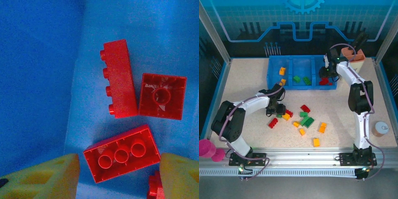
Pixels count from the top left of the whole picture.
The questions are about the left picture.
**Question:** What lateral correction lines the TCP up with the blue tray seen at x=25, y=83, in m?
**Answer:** left: 0.059 m

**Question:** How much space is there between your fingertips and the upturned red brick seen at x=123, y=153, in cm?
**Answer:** 5.5 cm

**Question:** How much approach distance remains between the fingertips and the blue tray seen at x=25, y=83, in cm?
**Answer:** 2.8 cm

